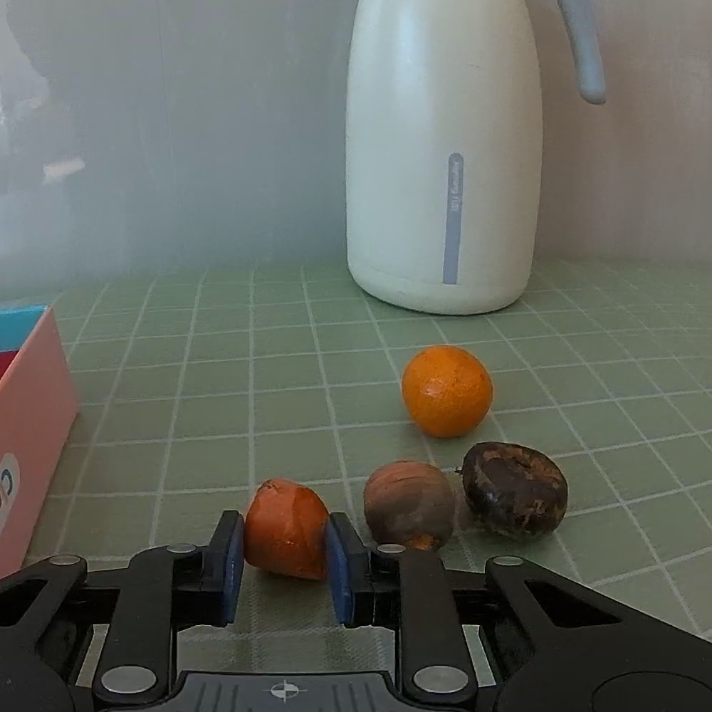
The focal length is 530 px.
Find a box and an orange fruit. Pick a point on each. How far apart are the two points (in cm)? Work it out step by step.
Box: at (0, 446), depth ≈ 15.8 cm
Orange fruit: at (285, 535), depth ≈ 13.4 cm
Gap across the image ≈ 9.6 cm
Depth gap = 15.8 - 13.4 = 2.4 cm
Distance = sqrt(gap across the image^2 + depth gap^2) = sqrt(9.6^2 + 2.4^2) = 9.9 cm
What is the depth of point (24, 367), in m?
0.18
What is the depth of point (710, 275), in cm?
36.9
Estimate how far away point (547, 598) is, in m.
0.08
